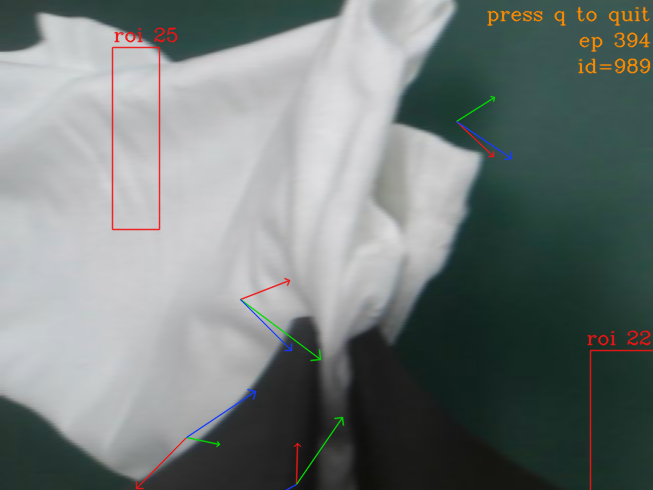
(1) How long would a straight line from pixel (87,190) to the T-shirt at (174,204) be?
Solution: Looks like 5 cm.
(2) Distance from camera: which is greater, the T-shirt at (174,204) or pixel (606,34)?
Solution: The T-shirt at (174,204).
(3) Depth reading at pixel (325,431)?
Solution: Close to 11 cm.
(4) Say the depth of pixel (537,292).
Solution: About 16 cm.
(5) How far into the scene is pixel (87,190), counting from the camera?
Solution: I'd estimate 23 cm.
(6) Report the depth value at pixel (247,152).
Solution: Close to 20 cm.
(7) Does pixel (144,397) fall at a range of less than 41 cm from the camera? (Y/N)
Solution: Y
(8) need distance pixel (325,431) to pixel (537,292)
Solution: roughly 9 cm
